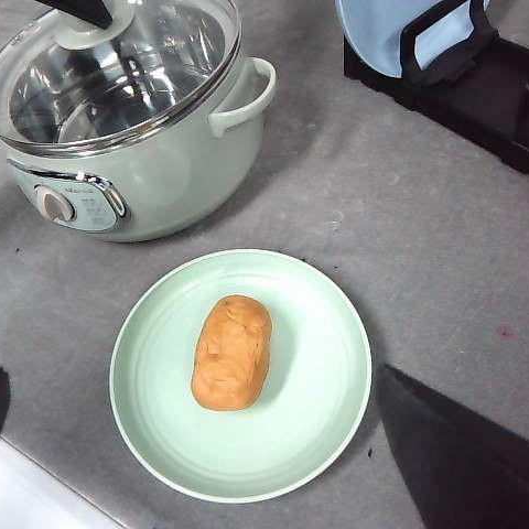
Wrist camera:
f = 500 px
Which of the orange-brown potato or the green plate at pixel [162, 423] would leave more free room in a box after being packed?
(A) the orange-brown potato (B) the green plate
(A)
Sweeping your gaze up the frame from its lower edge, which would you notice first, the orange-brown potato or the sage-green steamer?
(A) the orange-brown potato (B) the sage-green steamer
(A)
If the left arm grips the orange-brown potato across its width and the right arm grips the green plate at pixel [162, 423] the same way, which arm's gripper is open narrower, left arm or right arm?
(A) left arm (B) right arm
(A)
